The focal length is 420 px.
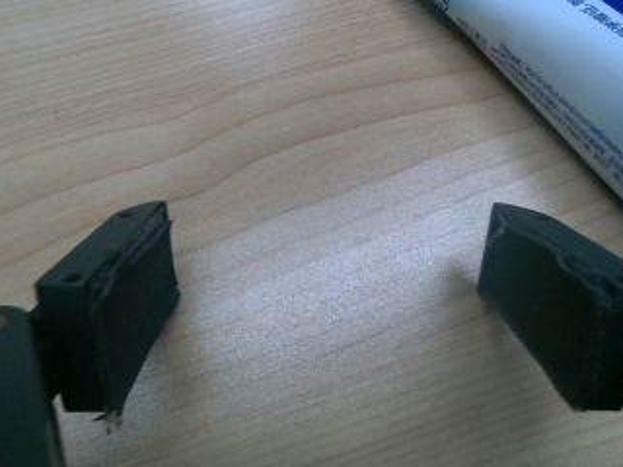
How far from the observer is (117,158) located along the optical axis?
0.399ft

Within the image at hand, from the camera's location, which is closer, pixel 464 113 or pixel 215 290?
pixel 215 290

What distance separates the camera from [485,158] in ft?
0.412

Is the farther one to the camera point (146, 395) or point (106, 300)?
point (146, 395)

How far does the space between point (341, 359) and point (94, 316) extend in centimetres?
5.9

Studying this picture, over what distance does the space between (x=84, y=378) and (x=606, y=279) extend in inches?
3.20

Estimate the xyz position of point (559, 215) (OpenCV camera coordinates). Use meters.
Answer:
(0.069, -0.005, 0.119)

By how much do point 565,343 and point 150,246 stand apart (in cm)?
7.5

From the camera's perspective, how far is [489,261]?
0.293ft

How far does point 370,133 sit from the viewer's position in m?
0.128

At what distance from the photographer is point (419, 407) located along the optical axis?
9.8cm

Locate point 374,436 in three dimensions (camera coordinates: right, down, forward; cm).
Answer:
(1.4, 4.6, 9.5)

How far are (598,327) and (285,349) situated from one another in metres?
0.064

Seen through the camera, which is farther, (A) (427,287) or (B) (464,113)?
(B) (464,113)

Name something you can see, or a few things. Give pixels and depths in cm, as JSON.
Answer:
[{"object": "tube", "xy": [590, 107], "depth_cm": 11.0}]

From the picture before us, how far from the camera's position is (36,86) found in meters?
0.131

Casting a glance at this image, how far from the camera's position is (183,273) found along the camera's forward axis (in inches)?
4.28

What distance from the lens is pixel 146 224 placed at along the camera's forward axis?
8.2 centimetres
